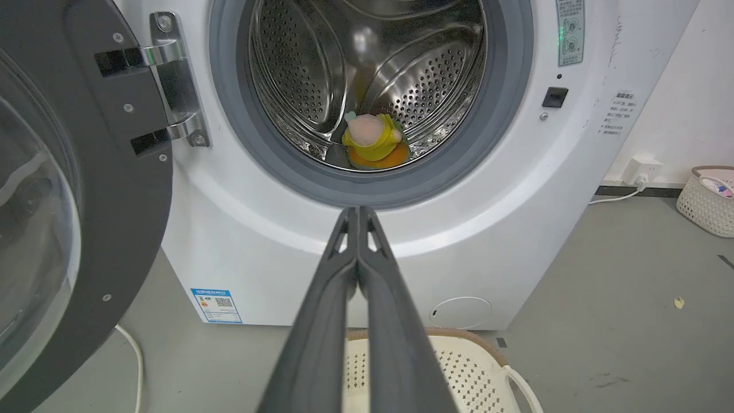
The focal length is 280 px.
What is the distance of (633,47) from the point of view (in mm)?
257

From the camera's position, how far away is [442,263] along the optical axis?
1.427 ft

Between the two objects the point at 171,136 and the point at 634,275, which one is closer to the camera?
the point at 171,136

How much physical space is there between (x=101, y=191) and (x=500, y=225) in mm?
453

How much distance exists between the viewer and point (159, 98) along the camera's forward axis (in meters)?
0.267

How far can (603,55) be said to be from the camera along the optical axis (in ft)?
0.883

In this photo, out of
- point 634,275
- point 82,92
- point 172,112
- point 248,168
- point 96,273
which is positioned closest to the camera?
point 82,92

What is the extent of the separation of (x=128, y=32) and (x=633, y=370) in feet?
3.052

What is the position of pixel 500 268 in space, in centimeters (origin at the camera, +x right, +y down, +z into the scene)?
(22.1, 11.1, 44.2)

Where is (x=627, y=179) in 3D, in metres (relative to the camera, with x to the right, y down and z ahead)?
(0.944, -0.067, 0.953)

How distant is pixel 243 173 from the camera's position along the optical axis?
0.369 m

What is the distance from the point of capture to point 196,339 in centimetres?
54.8

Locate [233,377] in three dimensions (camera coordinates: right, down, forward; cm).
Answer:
(-23.3, 32.4, 49.9)

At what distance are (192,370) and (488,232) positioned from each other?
0.570 meters

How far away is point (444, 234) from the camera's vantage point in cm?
41.6

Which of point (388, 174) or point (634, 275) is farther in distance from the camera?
point (634, 275)

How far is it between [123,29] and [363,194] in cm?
29.4

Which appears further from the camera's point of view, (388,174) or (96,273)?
(388,174)

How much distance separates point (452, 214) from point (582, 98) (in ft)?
0.669

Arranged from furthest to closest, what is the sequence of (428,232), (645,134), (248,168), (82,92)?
(645,134) > (428,232) > (248,168) > (82,92)

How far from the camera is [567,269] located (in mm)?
722

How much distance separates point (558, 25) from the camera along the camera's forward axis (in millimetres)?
265

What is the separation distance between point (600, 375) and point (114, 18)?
2.877 ft
